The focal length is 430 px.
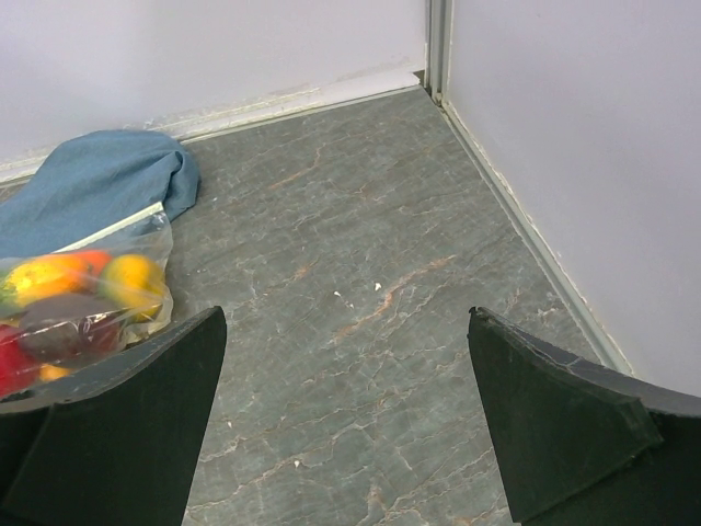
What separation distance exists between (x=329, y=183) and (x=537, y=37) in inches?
12.09

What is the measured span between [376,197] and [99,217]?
0.393 metres

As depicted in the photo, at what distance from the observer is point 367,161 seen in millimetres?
632

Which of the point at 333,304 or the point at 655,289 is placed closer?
the point at 655,289

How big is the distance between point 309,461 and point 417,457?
9.8cm

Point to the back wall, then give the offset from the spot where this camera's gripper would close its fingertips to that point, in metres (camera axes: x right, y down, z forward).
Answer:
(208, 49), offset (-0.220, -0.353, 0.515)

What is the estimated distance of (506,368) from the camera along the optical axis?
0.374ft

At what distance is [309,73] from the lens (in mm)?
729

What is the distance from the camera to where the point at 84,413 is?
0.071 metres

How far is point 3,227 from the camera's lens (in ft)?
1.970

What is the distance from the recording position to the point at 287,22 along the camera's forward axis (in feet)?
2.166

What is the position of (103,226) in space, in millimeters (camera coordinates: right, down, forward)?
(-345, -53, 593)

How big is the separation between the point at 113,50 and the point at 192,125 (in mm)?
152

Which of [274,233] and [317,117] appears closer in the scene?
[274,233]

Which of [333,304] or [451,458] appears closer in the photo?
[451,458]

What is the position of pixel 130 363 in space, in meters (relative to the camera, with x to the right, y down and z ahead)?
(-0.049, 0.022, 0.095)

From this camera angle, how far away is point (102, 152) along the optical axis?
0.641 meters

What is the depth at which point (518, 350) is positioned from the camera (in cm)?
10.6

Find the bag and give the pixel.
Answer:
(147,248)
